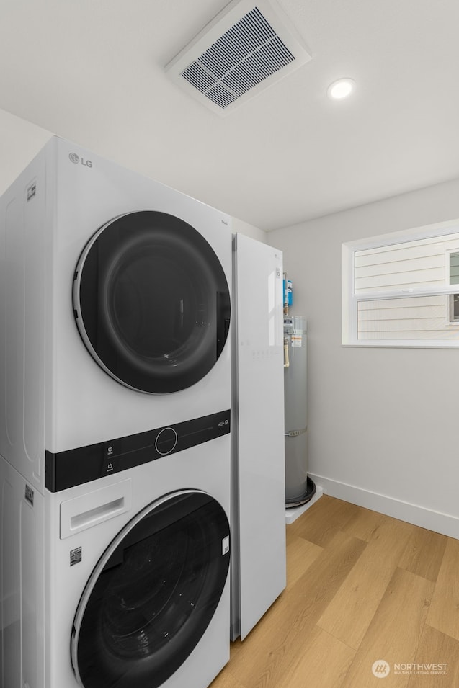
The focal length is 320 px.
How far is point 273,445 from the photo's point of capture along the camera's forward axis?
62.9 inches

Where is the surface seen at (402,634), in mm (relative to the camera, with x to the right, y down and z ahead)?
(798, 1340, 1487)

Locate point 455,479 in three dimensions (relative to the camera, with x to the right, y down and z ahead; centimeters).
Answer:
(156, 93, 222)

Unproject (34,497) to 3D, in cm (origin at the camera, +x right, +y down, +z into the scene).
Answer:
(-51, 41, 85)

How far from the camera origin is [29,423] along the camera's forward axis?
2.93 ft

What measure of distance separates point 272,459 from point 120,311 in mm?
1094

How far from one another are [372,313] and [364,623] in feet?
6.77

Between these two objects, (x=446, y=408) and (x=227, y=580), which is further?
(x=446, y=408)

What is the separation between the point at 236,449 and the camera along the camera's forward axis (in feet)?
4.57

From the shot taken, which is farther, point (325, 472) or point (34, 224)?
point (325, 472)

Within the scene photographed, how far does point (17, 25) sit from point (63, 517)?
5.20ft

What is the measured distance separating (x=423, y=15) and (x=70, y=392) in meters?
1.63

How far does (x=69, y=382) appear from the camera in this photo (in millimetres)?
801

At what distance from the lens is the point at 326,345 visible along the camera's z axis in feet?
9.27

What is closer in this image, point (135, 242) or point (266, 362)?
point (135, 242)

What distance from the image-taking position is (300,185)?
2.27m

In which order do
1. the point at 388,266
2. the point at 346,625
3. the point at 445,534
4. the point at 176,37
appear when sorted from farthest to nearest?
the point at 388,266 > the point at 445,534 > the point at 346,625 > the point at 176,37

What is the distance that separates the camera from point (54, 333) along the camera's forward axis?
780 mm

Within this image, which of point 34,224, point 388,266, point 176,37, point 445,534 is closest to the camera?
point 34,224

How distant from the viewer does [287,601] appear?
65.4 inches

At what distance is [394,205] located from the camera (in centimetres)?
246

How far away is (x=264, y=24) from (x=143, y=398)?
1288mm

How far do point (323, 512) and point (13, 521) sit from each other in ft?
7.35
